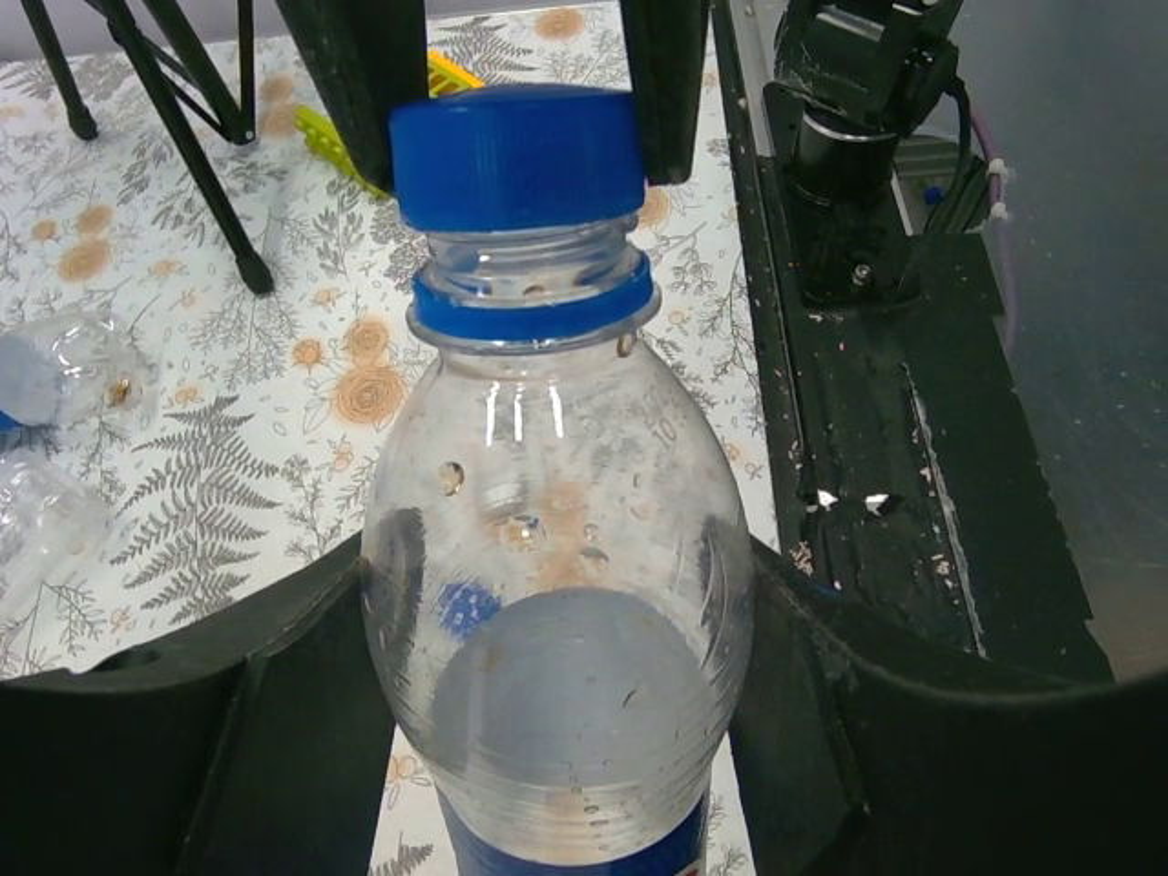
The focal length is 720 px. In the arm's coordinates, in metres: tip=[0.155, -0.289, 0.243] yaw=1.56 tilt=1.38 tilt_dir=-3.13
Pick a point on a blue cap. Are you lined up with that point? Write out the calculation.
Blue cap: pixel (500, 156)
Spot straight below the gripper: (563, 531)
Offset right in the image ≈ 0.004 m
Offset up in the image ≈ 0.003 m
Image right, in the arm's axes = (cos(yaw), sin(yaw)) = (cos(1.56), sin(1.56)) = (0.011, 1.000)
Image up, in the arm's axes = (-sin(yaw), cos(yaw)) = (-1.000, 0.011)
Move = offset right × image right + offset up × image up = 0.004 × (0.011, 1.000) + 0.003 × (-1.000, 0.011) = (-0.003, 0.004) m
Goal = tip + move = (0.155, -0.289) + (-0.003, 0.004) = (0.152, -0.285) m
Distance to move = √((-0.003)² + 0.004²) = 0.005 m
Lined up (within 0.02 m)? 0.005 < 0.02, so yes
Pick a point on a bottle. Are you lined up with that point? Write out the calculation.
Bottle: pixel (70, 369)
Spot straight below the gripper: (563, 531)
Offset right in the image ≈ -0.308 m
Offset up in the image ≈ 0.177 m
Image right, in the arm's axes = (cos(yaw), sin(yaw)) = (cos(1.56), sin(1.56)) = (0.011, 1.000)
Image up, in the arm's axes = (-sin(yaw), cos(yaw)) = (-1.000, 0.011)
Move = offset right × image right + offset up × image up = -0.308 × (0.011, 1.000) + 0.177 × (-1.000, 0.011) = (-0.180, -0.306) m
Goal = tip + move = (0.155, -0.289) + (-0.180, -0.306) = (-0.025, -0.595) m
Distance to move = √((-0.180)² + (-0.306)²) = 0.355 m
Lined up (within 0.02 m)? 0.355 ≥ 0.02, so no
